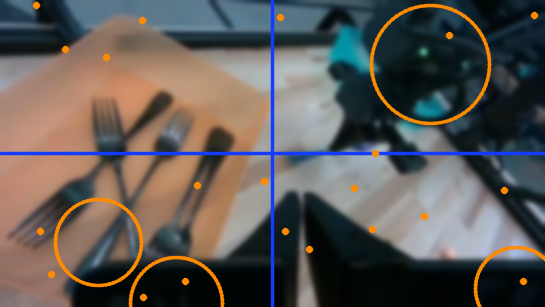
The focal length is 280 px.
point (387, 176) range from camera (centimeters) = 48.9
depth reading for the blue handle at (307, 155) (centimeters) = 41.2
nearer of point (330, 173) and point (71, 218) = point (71, 218)
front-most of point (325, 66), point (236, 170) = point (236, 170)
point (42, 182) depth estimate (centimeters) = 23.6
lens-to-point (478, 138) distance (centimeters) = 67.3
